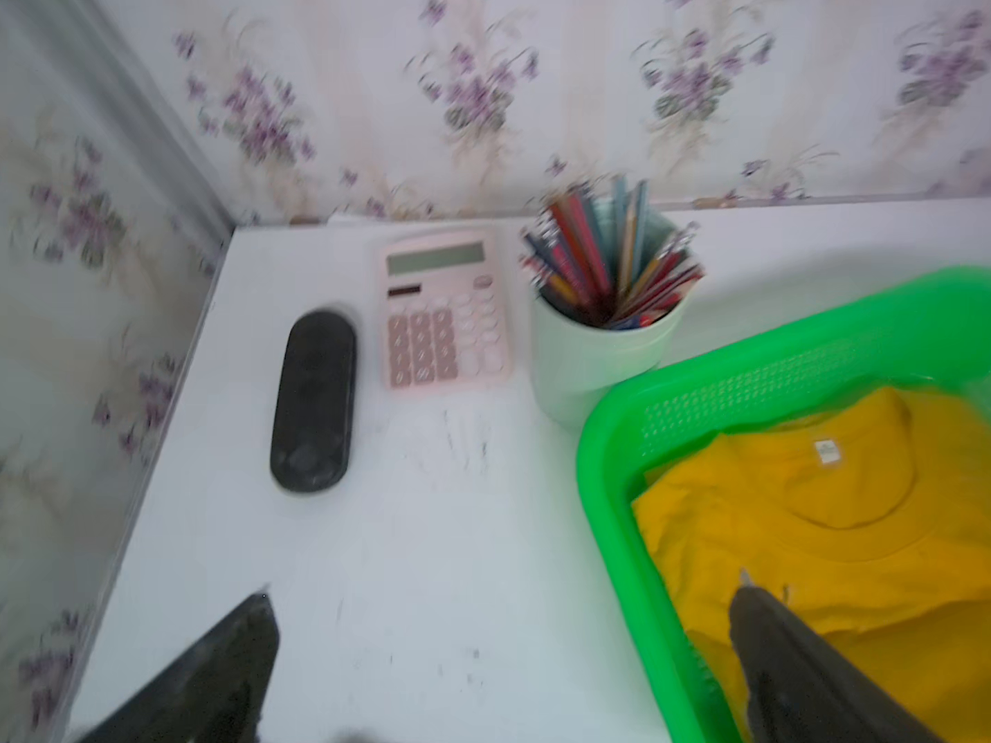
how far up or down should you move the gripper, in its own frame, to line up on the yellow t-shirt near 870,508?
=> down: 16.4 centimeters
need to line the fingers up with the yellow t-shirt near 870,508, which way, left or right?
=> right
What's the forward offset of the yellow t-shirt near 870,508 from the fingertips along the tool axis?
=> 19.3 centimeters
